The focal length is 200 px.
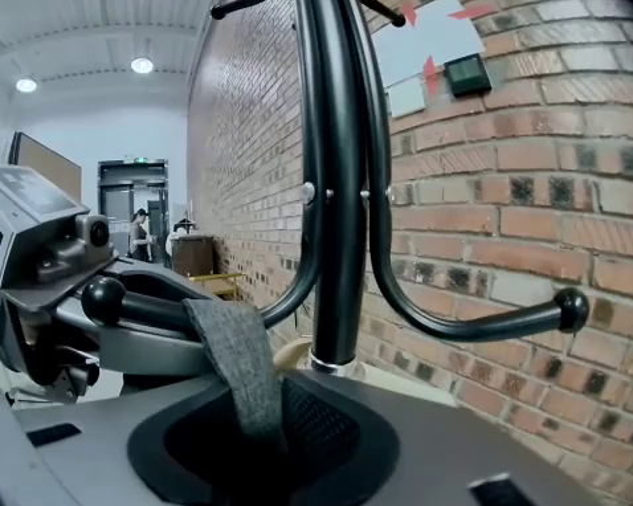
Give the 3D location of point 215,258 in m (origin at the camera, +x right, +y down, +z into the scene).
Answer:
(-1.018, 0.048, 1.851)

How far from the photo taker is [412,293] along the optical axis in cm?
46.7

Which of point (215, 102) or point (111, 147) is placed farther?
point (111, 147)

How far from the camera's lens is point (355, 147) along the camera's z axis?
109 mm

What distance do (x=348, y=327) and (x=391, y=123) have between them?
0.54 metres

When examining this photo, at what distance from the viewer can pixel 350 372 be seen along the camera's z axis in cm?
13.5

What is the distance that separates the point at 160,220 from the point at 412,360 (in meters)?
5.66

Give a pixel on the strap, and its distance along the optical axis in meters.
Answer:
(243, 360), 0.072 meters

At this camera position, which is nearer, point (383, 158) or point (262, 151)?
point (383, 158)

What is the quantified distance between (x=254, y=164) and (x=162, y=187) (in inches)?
188.10

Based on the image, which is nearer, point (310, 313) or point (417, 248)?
point (417, 248)

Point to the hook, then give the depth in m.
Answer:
(105, 300), 0.051 m

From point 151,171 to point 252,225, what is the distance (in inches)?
197.11

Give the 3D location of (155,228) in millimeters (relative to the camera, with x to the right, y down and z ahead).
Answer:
(-4022, -725, 4068)

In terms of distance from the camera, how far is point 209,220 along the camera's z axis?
2.15 m

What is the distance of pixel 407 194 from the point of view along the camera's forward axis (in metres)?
0.47

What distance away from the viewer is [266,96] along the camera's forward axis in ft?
3.04

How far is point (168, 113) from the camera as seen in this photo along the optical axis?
152.00 inches

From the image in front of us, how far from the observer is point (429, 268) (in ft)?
1.43
